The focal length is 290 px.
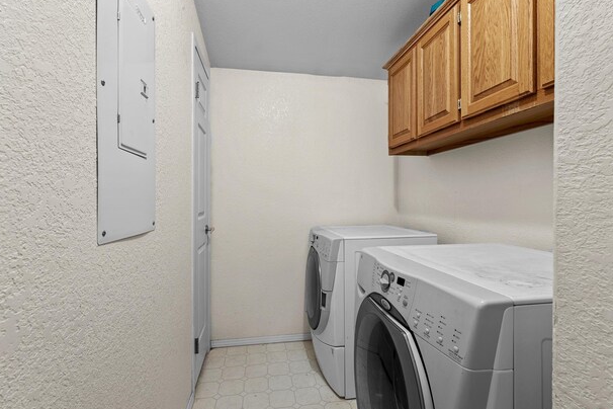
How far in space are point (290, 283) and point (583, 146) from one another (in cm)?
229

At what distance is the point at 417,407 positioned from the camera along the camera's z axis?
2.39 ft

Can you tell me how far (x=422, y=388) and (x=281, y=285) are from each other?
1877mm

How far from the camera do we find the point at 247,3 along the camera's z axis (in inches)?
65.3

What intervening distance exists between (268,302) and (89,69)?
218cm

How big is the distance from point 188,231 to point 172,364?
25.7 inches

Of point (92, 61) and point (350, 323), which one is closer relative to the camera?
point (92, 61)

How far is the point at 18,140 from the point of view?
44cm

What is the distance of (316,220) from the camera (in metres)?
2.54

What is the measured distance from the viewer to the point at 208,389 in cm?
187

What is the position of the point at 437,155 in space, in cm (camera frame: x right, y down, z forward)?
(92, -34, 204)

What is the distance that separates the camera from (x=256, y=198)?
2.46 metres

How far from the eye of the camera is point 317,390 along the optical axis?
72.6 inches

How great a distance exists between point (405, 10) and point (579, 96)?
164 cm

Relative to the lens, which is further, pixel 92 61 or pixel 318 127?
pixel 318 127

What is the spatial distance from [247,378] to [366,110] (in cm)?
232

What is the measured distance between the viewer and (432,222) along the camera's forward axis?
209cm

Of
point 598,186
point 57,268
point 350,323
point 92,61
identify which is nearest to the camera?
point 598,186

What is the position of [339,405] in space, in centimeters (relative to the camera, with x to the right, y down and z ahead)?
(19, 118, 172)

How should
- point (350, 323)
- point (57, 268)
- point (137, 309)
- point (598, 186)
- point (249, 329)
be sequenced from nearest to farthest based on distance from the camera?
point (598, 186), point (57, 268), point (137, 309), point (350, 323), point (249, 329)

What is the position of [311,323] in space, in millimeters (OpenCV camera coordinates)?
(33, 861, 2112)

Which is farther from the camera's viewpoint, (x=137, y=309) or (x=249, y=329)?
(x=249, y=329)

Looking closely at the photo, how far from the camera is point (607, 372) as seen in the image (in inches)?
15.4
